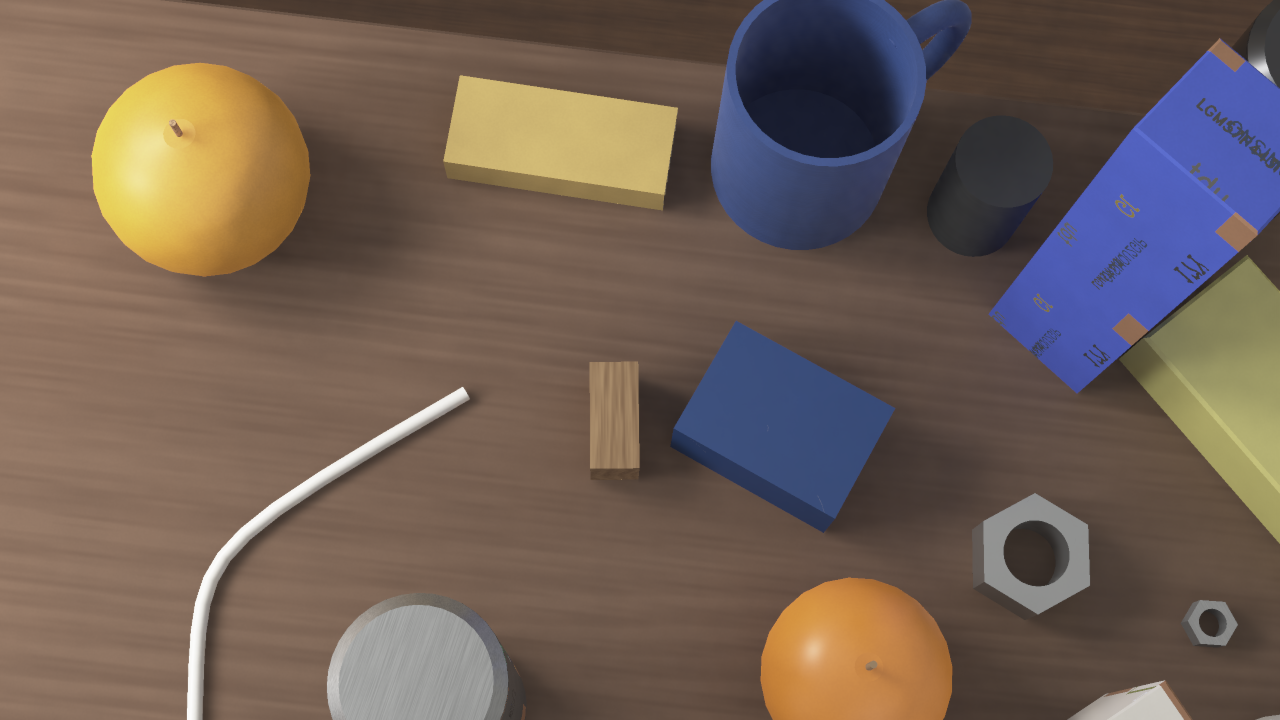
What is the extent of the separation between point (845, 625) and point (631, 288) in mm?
165

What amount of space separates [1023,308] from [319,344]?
267 mm

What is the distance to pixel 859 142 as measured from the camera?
68.9 cm

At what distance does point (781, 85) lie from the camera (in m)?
0.69

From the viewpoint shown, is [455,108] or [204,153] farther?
[455,108]

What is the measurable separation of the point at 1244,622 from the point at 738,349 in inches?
8.48

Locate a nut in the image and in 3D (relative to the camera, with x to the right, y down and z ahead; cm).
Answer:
(1062, 543), at (15.6, 6.8, 64.0)

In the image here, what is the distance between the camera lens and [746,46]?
62.3cm

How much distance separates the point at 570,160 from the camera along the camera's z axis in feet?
2.20

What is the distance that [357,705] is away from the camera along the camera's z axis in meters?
0.50

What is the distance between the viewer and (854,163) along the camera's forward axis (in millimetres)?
594

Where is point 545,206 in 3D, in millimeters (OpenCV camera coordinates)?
(-37, -60, 684)

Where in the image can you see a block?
(560, 142)

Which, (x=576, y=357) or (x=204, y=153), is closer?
(x=204, y=153)

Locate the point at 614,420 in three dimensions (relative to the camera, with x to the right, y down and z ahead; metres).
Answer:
(-0.009, 0.022, 0.640)

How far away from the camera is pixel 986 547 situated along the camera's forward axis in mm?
633

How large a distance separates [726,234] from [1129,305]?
0.17m

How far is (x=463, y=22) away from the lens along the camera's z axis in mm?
1697
